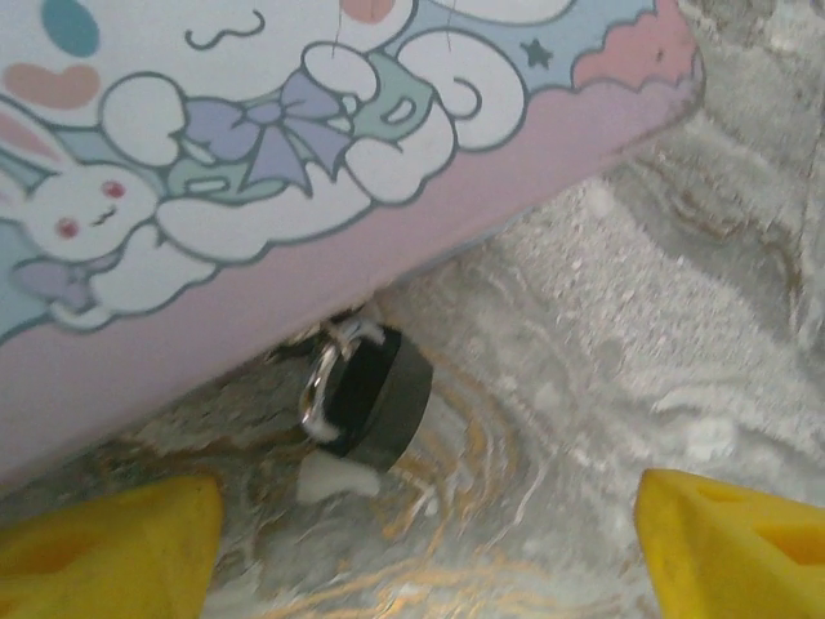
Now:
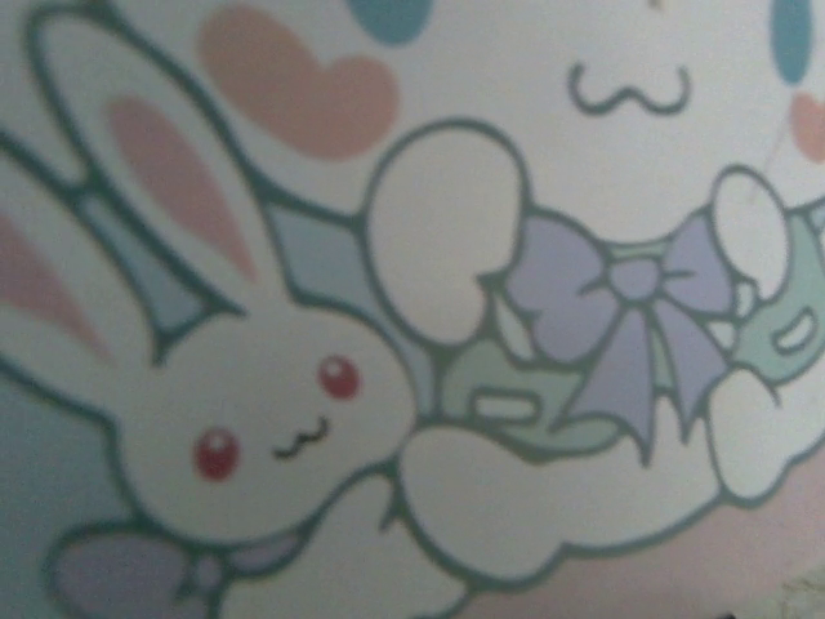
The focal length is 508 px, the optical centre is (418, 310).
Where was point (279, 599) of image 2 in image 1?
on the gripper
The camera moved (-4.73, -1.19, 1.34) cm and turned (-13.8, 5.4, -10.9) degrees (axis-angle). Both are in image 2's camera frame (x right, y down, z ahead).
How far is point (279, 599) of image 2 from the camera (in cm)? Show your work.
Match in image 1: it moves with the camera, so can't triangulate
Estimated depth ≈ 4.4 cm
